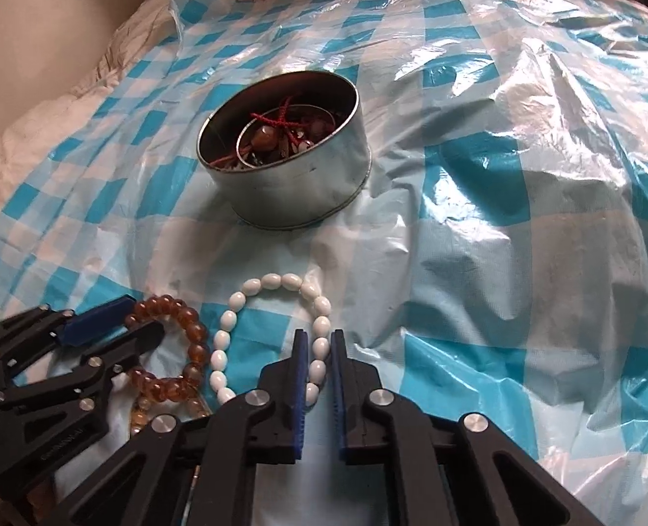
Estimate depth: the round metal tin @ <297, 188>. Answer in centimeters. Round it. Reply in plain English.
In this image, the depth of the round metal tin @ <297, 188> is roughly 14cm.

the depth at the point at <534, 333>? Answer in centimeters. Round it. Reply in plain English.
From the viewpoint of this photo, the point at <534, 333> is 10cm away.

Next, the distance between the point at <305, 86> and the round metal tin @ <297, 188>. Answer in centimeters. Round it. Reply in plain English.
The estimated distance from the round metal tin @ <297, 188> to the point at <305, 86> is 9cm.

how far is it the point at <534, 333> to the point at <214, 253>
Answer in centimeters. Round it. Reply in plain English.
The estimated distance from the point at <214, 253> to the point at <534, 333> is 17cm.

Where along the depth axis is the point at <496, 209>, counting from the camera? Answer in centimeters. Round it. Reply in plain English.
Judging by eye, the point at <496, 209> is 12cm from the camera.

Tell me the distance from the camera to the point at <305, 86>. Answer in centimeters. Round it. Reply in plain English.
The scene depth at the point at <305, 86> is 17cm.

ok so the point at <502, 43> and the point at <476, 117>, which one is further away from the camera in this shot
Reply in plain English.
Comparing the point at <502, 43> with the point at <476, 117>, the object at greater depth is the point at <502, 43>.

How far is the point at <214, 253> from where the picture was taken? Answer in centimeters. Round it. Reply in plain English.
The camera is separated from the point at <214, 253> by 17cm.

